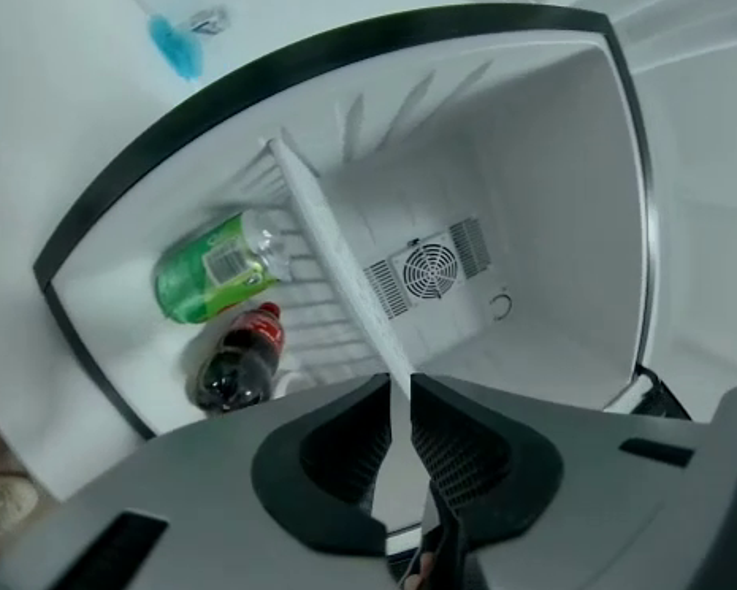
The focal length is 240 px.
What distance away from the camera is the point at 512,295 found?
0.368 metres

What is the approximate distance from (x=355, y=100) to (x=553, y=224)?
25.6 centimetres

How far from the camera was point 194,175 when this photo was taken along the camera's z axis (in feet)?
0.332

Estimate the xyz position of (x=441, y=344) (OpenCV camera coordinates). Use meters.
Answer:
(0.120, 0.086, 0.391)

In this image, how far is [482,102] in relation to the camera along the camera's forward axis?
16.2 centimetres

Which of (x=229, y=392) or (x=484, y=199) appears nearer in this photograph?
(x=229, y=392)

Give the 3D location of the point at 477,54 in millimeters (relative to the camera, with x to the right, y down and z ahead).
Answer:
(53, -122, 77)

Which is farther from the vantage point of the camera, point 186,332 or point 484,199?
point 484,199

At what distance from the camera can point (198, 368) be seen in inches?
7.58

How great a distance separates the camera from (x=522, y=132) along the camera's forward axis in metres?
0.183

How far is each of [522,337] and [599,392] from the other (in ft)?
0.484

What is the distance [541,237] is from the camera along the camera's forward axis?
0.252 metres

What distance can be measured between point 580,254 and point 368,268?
0.266 metres

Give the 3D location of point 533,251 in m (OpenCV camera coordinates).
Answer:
(0.229, -0.055, 0.282)

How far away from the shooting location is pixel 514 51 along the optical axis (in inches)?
3.01

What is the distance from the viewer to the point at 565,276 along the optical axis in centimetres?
24.5

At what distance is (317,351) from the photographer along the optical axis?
366 millimetres

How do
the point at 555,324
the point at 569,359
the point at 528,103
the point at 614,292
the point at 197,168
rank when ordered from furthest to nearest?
the point at 555,324 → the point at 569,359 → the point at 614,292 → the point at 528,103 → the point at 197,168

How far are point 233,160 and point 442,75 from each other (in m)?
0.123

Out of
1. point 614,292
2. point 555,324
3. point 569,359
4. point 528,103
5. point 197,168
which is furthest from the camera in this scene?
point 555,324

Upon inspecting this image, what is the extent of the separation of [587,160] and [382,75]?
0.639ft

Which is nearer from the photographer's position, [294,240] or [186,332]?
[186,332]

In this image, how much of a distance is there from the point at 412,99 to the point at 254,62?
9.4 cm
